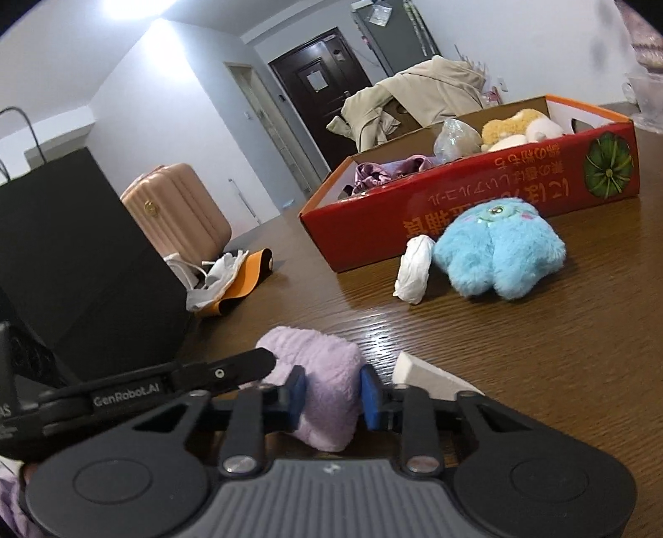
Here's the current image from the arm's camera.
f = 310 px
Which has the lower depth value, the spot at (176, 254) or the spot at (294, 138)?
the spot at (176, 254)

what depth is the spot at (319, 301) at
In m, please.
0.29 m

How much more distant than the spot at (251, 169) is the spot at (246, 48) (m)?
0.85 m

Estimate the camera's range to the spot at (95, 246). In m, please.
0.31 m

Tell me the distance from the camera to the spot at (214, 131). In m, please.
2.50 m

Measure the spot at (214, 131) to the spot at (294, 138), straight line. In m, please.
1.61 m

